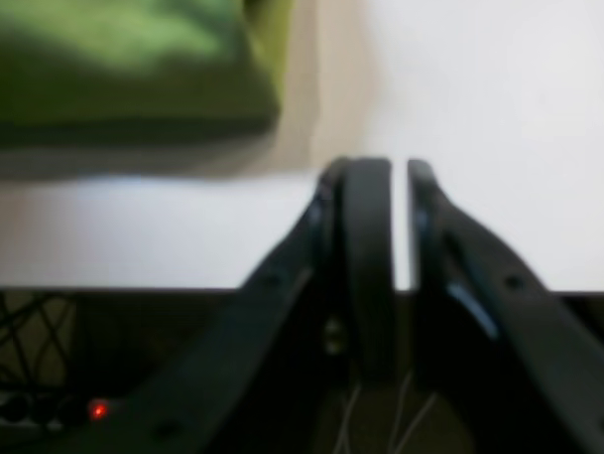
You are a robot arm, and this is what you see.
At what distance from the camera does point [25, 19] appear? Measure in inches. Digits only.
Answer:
7.5
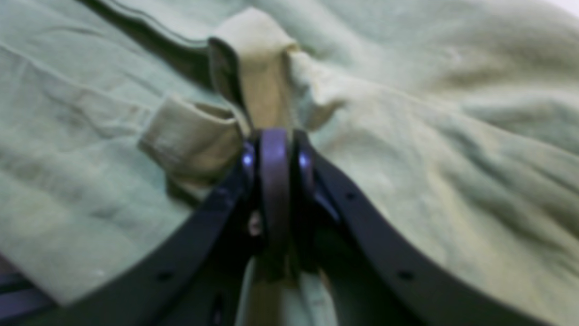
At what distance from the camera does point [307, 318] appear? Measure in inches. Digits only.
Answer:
4.1
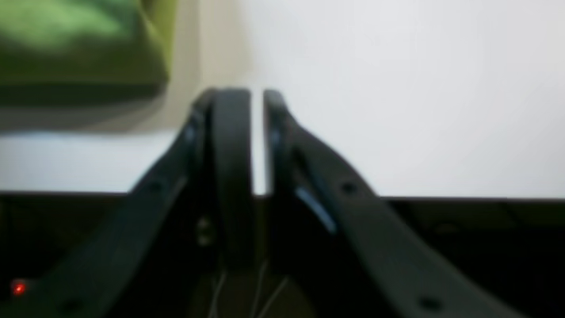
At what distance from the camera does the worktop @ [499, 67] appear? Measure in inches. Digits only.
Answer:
8.0
